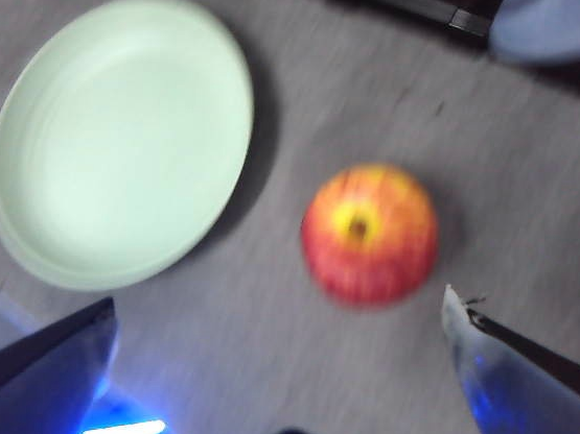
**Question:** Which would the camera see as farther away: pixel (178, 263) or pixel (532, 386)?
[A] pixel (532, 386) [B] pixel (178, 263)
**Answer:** B

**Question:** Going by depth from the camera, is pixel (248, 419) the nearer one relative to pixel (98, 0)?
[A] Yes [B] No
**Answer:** A

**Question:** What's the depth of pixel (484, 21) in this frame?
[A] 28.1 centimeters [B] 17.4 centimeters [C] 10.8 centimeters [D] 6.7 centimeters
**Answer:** A

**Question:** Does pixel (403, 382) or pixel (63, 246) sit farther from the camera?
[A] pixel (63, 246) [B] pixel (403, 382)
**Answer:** A

